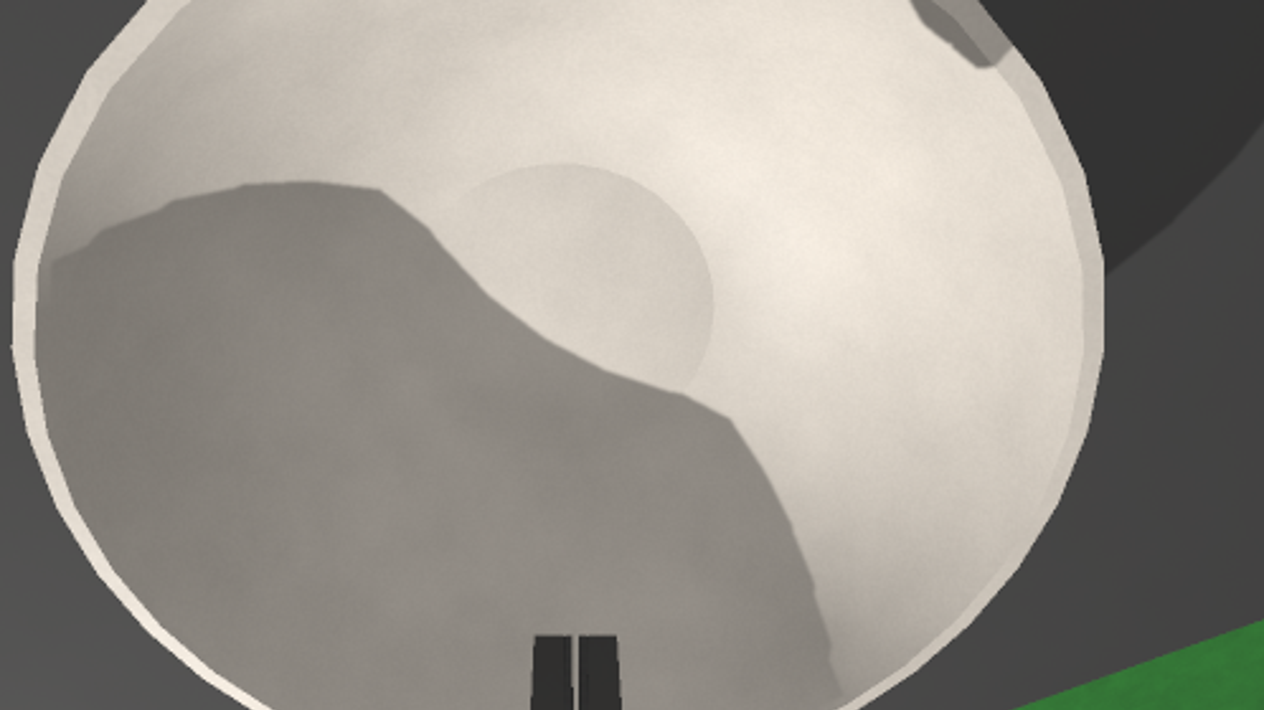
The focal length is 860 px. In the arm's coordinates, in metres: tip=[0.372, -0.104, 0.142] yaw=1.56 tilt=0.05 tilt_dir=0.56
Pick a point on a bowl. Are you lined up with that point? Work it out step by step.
Bowl: at (557, 356)
Spot straight below the gripper: (560, 315)
Offset right in the image ≈ -0.001 m
Offset up in the image ≈ -0.010 m
Image right, in the arm's axes = (cos(yaw), sin(yaw)) = (cos(1.56), sin(1.56)) = (0.011, 1.000)
Image up, in the arm's axes = (-sin(yaw), cos(yaw)) = (-1.000, 0.011)
Move = offset right * image right + offset up * image up = -0.001 * (0.011, 1.000) + (-0.010) * (-1.000, 0.011) = (0.010, -0.001) m
Target = tip + move = (0.372, -0.104) + (0.010, -0.001) = (0.382, -0.105) m
Distance to move = sqrt(0.010^2 + (-0.001)^2) = 0.010 m
Lined up (within 0.02 m)? 0.010 < 0.02, so yes
